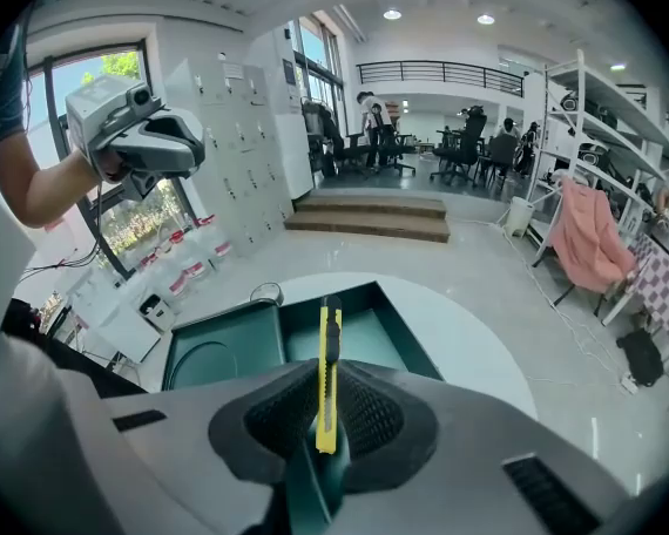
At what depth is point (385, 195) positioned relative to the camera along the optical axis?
3254 mm

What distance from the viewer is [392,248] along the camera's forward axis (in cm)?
241.9

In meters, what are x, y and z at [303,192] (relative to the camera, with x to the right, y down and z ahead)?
(-0.640, -1.569, 3.535)

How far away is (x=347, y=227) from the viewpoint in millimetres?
2837

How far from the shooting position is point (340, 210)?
3230 mm

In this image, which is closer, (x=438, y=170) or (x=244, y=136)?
(x=244, y=136)

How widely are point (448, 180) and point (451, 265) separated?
2.551 m

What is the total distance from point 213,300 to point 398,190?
3.540 m

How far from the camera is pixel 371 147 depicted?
3.873 meters

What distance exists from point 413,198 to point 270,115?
2854mm

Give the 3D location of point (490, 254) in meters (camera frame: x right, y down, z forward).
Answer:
(2.222, -0.212, 2.091)

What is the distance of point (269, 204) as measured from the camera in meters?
2.777

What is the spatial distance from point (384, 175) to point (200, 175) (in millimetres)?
3903

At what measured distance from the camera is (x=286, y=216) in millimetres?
3283

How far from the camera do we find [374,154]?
13.443 ft

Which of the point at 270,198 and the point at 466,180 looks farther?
the point at 466,180

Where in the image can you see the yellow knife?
(328, 367)

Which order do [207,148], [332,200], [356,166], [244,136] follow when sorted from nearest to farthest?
1. [207,148]
2. [244,136]
3. [332,200]
4. [356,166]
